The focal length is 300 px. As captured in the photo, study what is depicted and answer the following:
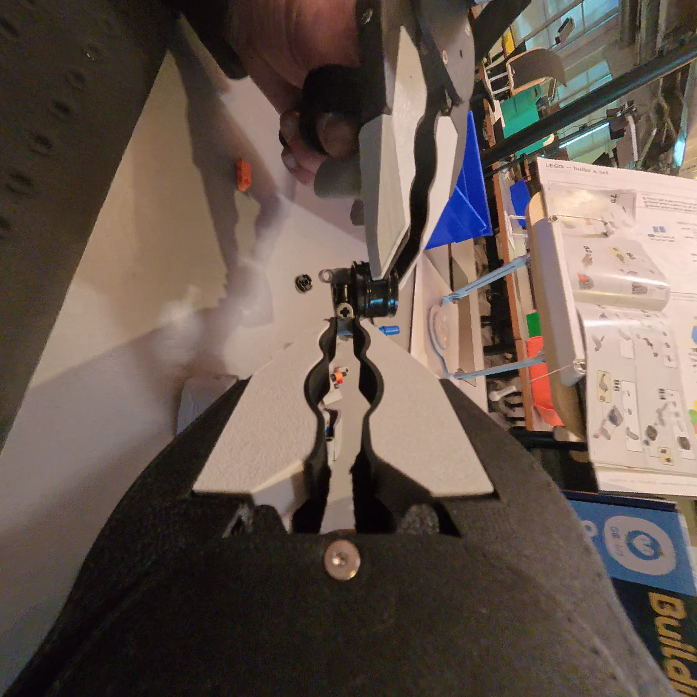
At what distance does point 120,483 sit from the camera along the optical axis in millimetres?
147

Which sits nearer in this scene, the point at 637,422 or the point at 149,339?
the point at 149,339

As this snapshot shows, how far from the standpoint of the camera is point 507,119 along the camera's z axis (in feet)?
8.362

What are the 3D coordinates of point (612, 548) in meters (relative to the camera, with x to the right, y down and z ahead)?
(0.238, 0.180, 0.275)

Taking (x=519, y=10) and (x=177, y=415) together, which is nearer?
(x=177, y=415)

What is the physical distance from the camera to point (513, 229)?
2.042 metres

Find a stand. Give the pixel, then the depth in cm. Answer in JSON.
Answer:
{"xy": [557, 290], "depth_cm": 35.3}

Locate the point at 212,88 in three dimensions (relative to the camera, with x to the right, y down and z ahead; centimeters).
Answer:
(-10.3, -19.6, 23.0)

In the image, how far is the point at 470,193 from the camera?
0.478 meters

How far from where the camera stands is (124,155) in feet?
0.569

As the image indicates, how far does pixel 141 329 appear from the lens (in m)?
0.165

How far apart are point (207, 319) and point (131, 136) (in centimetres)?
11.3

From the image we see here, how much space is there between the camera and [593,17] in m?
5.064

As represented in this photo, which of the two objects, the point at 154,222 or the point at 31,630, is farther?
the point at 154,222

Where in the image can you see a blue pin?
(391, 330)

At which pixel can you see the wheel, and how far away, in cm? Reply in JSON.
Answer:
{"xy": [377, 293], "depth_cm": 14.6}

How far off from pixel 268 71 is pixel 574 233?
0.398m

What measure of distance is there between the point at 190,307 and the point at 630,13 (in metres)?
8.350

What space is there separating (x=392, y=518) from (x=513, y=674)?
9.32 inches

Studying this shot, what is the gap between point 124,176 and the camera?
172mm

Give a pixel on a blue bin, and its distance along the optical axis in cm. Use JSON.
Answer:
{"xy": [461, 215], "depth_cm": 39.6}
